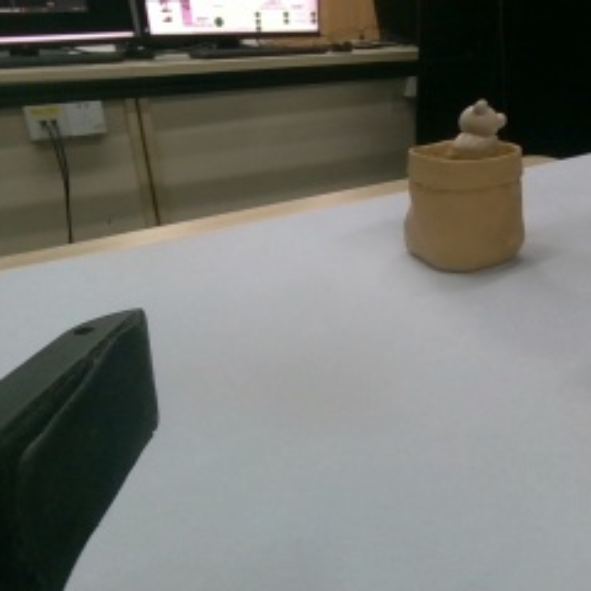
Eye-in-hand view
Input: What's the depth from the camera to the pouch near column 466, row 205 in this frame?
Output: around 34.4 cm
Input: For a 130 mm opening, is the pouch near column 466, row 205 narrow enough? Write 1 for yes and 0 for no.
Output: 1
